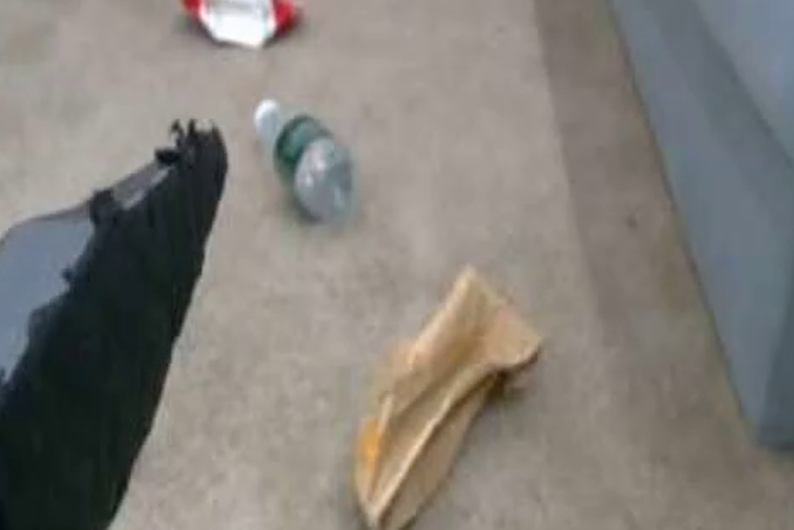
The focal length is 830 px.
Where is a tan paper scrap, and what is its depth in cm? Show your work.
Position in the image: (431, 396)
Edges: (354, 503), (508, 301)
Apparent size = sqrt((508 - 354)**2 + (503 - 301)**2) = 254 px
Real size ~ 18.0 cm
Distance from the camera = focal length * real size / apparent size = 830 * 18.0 / 254 = 58.8 cm
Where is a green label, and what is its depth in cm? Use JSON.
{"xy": [306, 162], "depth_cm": 80.2}
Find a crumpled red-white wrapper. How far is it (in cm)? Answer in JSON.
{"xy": [238, 4], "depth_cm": 110.6}
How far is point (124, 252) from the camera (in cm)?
8.6
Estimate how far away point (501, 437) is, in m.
0.66
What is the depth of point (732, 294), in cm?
71.5
